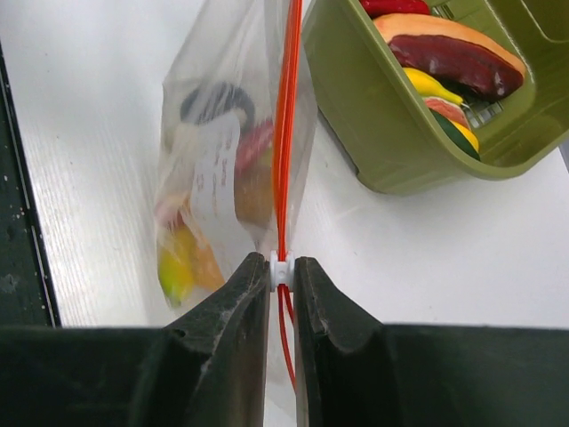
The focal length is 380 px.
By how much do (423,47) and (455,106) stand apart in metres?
0.09

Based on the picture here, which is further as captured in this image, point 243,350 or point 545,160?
point 545,160

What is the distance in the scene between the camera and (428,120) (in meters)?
0.30

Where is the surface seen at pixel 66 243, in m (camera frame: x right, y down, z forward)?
(-0.203, 0.028, 0.356)

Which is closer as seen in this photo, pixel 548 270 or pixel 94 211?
pixel 94 211

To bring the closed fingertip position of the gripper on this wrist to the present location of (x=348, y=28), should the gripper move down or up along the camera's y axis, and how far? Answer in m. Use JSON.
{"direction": "up", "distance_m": 0.173}

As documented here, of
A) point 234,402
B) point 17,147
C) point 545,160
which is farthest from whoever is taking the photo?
point 545,160

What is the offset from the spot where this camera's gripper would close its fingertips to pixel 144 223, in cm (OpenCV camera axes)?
(-13.8, -0.8, 23.1)

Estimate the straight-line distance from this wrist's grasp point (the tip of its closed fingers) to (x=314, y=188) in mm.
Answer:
299

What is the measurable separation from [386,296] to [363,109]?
215 mm

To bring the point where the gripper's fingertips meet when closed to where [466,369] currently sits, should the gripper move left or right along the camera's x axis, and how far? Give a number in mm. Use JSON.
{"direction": "right", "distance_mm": 16}

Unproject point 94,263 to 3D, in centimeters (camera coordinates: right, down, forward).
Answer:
(-17.8, 4.7, 36.0)

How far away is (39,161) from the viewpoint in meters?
0.36

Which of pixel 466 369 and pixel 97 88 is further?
pixel 97 88

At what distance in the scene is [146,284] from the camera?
0.37 meters

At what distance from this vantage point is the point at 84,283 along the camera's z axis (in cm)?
35.5

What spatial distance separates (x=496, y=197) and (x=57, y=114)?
54.2 centimetres

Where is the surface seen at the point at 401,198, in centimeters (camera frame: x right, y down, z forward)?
(14.6, -1.8, 47.7)

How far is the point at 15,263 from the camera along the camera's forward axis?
0.34m

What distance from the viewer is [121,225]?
37.4cm

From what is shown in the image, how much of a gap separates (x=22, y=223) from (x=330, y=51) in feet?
1.07

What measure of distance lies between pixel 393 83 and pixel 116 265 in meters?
0.30

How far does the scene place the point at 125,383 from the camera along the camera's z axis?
1.23 inches

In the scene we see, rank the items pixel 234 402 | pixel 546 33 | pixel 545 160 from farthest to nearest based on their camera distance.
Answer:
1. pixel 545 160
2. pixel 546 33
3. pixel 234 402

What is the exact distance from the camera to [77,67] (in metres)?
0.39

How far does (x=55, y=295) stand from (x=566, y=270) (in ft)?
2.10

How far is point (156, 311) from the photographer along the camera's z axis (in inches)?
14.48
